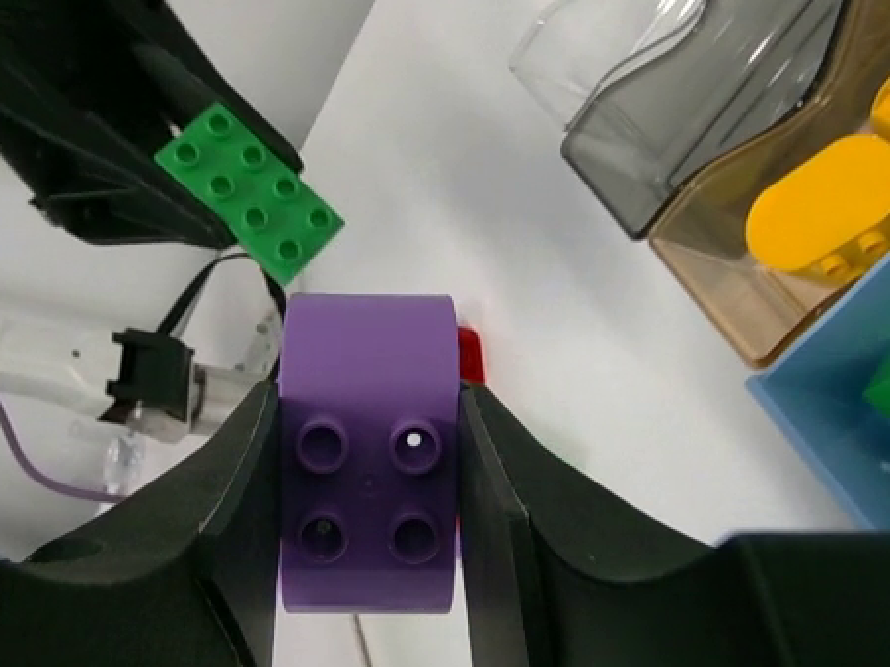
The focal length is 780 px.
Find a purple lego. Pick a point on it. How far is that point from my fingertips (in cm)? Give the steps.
Where the fingertips would meet: pixel (372, 398), depth ≈ 14.9 cm
Purple lego: pixel (370, 364), depth ≈ 13.6 cm
Ahead = object depth - fingertip depth = 13.6 - 14.9 = -1.3 cm
Right of the fingertips ≈ 0.0 cm
Down from the fingertips ≈ -0.8 cm
Distance = sqrt(ahead^2 + right^2 + down^2) = sqrt((-1.3)^2 + 0.0^2 + (-0.8)^2) = 1.5 cm
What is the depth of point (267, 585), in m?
0.110
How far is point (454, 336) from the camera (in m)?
0.140
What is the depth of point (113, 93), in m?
0.306
